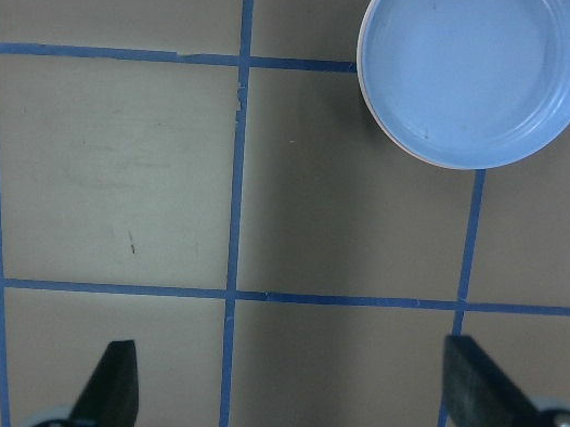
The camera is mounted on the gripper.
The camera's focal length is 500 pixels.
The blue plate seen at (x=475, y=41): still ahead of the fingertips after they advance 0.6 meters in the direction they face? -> No.
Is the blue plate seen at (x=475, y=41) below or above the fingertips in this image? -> Above.
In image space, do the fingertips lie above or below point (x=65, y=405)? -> Above.
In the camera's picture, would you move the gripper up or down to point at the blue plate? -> Up.
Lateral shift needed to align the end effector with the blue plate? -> 0.199 meters to the right.
